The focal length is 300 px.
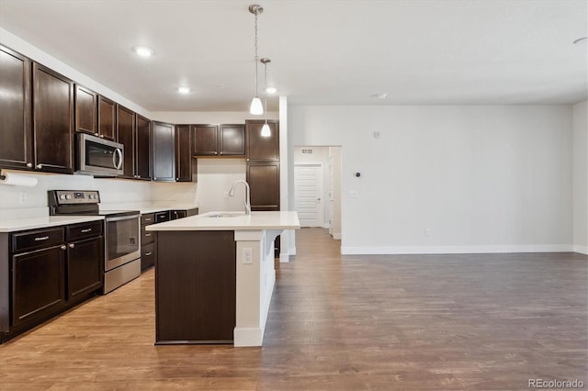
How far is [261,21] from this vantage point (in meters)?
2.61

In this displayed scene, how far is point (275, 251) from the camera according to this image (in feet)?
15.8

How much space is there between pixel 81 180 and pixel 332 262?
363cm

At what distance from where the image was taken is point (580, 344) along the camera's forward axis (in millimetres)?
2139

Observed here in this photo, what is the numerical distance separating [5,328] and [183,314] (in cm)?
133

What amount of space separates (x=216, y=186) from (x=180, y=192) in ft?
2.20

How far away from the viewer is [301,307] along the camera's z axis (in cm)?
284

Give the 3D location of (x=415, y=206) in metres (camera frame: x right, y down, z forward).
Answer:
(2.17, 0.19, 5.27)

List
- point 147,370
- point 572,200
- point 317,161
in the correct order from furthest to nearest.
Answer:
point 317,161
point 572,200
point 147,370

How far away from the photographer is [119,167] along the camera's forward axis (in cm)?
384

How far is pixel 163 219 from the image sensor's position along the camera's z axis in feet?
15.2

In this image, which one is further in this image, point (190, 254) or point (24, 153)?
point (24, 153)

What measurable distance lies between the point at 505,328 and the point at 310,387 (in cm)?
178

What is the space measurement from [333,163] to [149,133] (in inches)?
173

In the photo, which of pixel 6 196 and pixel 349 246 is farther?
pixel 349 246

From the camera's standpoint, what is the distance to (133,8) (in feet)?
7.86

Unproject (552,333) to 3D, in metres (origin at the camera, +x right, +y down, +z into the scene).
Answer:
(2.01, 1.08, 2.30)

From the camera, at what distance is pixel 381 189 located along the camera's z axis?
5.27 metres

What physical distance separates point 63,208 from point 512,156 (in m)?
6.79

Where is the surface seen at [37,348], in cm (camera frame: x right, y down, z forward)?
(-186, 111, 214)

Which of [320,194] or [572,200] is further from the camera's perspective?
[320,194]

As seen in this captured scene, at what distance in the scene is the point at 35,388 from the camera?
169 cm

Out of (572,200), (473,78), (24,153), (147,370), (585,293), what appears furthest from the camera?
(572,200)
